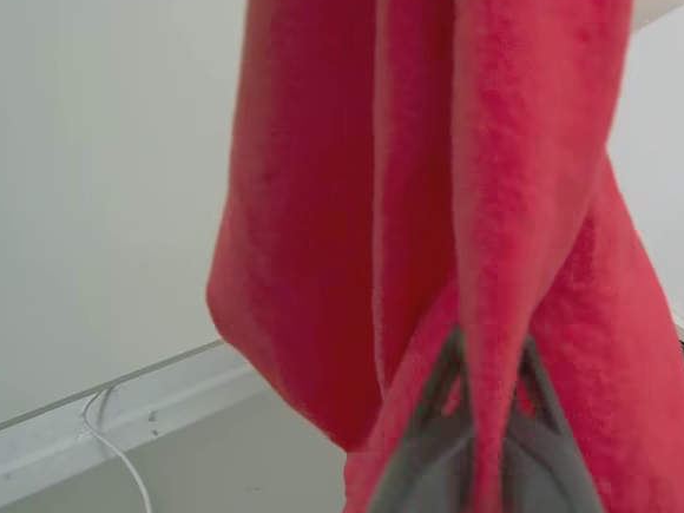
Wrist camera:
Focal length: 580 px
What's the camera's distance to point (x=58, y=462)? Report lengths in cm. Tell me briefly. 68.4 centimeters or so.
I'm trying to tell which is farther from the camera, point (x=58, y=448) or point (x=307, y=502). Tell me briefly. It's point (x=58, y=448).
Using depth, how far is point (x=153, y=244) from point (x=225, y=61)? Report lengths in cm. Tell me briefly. Just about 18.8 centimeters.
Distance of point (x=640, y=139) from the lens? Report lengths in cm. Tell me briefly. About 77.2 centimeters from the camera.
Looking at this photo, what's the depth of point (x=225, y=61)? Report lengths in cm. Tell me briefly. 56.8 centimeters, roughly.
